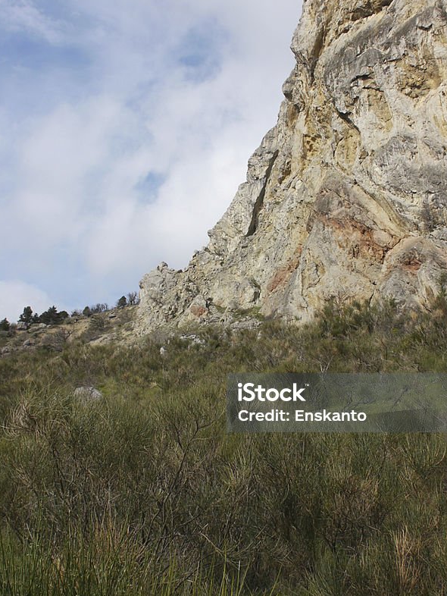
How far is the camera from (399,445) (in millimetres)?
7626

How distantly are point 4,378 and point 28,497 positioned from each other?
1348 centimetres

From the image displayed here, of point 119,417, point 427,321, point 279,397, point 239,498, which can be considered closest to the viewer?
point 239,498

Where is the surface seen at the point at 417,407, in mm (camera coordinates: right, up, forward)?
(4297, -2417, 10051)

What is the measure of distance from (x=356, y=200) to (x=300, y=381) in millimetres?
12315

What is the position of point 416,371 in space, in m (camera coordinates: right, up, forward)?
(5.31, -2.02, 12.41)

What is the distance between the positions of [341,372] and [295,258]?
1441 centimetres

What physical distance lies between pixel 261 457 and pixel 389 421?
3636 millimetres

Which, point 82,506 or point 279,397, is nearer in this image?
point 82,506

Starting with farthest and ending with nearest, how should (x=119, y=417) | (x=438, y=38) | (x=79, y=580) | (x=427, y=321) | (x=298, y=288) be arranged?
(x=298, y=288), (x=438, y=38), (x=427, y=321), (x=119, y=417), (x=79, y=580)

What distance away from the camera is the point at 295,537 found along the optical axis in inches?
233

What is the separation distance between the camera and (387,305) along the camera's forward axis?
18.5 metres

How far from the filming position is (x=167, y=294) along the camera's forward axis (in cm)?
3409

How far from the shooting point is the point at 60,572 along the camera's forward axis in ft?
7.63

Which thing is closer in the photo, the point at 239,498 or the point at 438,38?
the point at 239,498

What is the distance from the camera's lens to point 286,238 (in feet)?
94.5

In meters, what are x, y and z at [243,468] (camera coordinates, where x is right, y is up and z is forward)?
(0.26, -2.11, 5.80)

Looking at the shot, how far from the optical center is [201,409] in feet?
24.5

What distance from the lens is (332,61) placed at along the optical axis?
77.2ft

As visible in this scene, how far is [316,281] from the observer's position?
78.4 feet

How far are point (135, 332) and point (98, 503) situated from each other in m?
29.4

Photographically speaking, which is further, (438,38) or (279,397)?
(438,38)

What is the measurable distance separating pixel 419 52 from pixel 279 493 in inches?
797
